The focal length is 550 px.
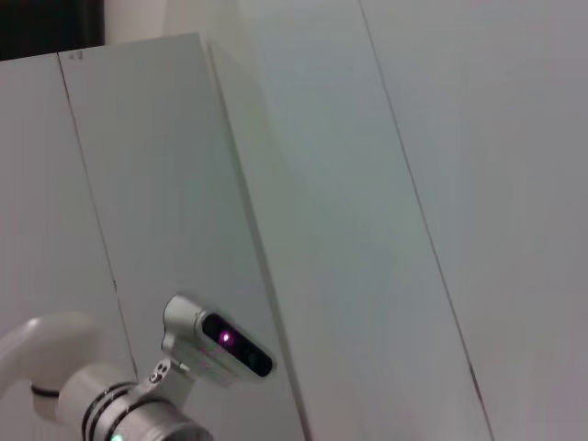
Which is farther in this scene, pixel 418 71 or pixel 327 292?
pixel 327 292

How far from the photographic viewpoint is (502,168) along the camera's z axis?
543 millimetres

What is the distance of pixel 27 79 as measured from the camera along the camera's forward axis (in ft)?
4.779

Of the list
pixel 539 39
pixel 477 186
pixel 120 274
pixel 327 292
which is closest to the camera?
pixel 539 39

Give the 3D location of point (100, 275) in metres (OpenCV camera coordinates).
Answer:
(-0.507, 0.132, 1.422)

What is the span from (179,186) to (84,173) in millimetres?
242

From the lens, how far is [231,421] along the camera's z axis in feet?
4.670

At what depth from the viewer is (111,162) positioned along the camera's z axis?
146.3 cm

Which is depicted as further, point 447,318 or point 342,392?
point 342,392

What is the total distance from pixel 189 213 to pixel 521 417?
1.046m

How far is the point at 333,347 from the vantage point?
44.40 inches

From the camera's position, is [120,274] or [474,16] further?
[120,274]

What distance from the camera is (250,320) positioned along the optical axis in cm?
146.0

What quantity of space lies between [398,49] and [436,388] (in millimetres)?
436

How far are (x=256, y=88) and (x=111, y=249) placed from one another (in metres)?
0.569

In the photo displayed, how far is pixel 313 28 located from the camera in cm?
82.4

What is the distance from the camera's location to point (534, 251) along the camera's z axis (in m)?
0.530

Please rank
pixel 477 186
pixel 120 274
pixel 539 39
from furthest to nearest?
pixel 120 274, pixel 477 186, pixel 539 39

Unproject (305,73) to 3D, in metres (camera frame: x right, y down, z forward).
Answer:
(0.008, -0.236, 0.876)

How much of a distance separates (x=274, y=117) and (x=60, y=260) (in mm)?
737

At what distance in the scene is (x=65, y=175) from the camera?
1.440m

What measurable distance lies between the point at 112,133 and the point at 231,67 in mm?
370

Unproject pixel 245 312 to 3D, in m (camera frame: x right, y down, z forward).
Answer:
(-0.143, 0.236, 1.462)
